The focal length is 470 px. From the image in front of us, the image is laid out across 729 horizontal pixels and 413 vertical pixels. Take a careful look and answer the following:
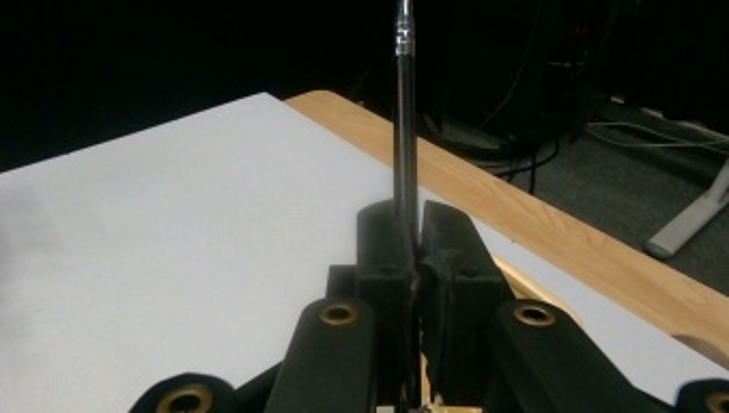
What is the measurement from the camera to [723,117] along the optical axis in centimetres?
180.7

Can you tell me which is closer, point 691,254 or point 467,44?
point 691,254

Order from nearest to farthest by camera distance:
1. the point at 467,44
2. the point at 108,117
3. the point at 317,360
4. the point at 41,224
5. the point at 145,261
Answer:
the point at 317,360 < the point at 145,261 < the point at 41,224 < the point at 108,117 < the point at 467,44

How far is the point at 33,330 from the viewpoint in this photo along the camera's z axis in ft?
1.041

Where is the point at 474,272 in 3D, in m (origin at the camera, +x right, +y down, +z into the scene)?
(0.019, 0.011, 0.080)

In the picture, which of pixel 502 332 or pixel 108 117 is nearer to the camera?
pixel 502 332

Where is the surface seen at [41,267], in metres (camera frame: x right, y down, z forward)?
(-0.257, 0.049, 0.365)

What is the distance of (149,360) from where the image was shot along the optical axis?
0.300 metres

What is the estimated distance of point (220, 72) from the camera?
1092 millimetres

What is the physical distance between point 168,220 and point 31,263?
0.109m

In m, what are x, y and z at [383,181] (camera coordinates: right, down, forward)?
(0.019, -0.025, 0.471)

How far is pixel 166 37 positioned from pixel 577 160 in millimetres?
1425

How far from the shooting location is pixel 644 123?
195.8 centimetres

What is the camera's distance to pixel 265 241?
1.294 ft

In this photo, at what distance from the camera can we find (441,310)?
7.9 cm

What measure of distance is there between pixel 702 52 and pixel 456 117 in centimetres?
94.2

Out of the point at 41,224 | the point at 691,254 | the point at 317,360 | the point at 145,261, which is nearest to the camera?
the point at 317,360

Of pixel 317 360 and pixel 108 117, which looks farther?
pixel 108 117

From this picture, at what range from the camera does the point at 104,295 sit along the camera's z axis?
34.3 cm

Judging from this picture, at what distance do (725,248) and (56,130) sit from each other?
1.703 m

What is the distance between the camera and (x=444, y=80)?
5.644 feet

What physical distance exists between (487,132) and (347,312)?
5.860ft

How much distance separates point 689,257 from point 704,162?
598 mm
